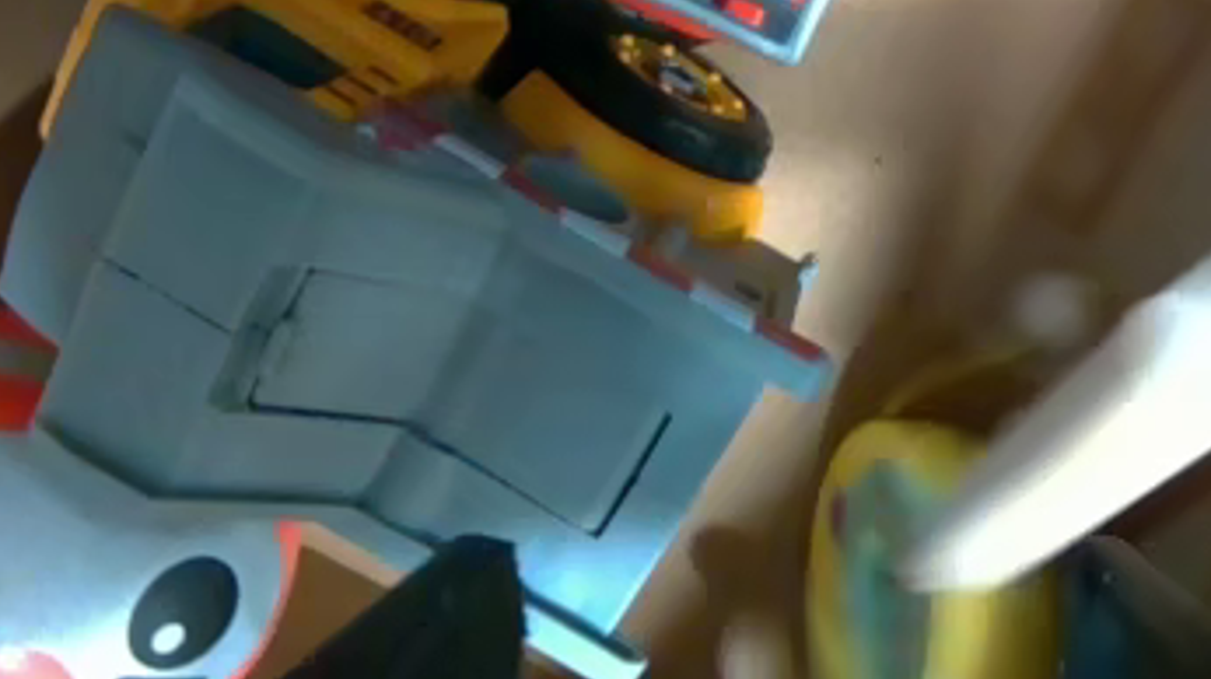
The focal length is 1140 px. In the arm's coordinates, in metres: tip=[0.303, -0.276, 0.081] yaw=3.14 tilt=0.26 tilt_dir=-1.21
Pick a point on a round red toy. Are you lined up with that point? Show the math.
Round red toy: at (5, 617)
Going straight down, the gripper lands at: (819, 294)
Offset right in the picture ≈ -0.081 m
Offset up in the picture ≈ -0.016 m
Picture right, in the arm's axes = (cos(yaw), sin(yaw)) = (cos(3.14), sin(3.14)) = (-1.000, 0.002)
Picture up, in the arm's axes = (-sin(yaw), cos(yaw)) = (-0.002, -1.000)
Move = offset right * picture right + offset up * picture up = -0.081 * (-1.000, 0.002) + (-0.016) * (-0.002, -1.000) = (0.081, 0.016) m
New position = tip + move = (0.303, -0.276) + (0.081, 0.016) = (0.384, -0.260) m
Length of the move = sqrt(0.081^2 + 0.016^2) = 0.083 m
Lined up (within 0.02 m)? 0.083 >= 0.02, so no
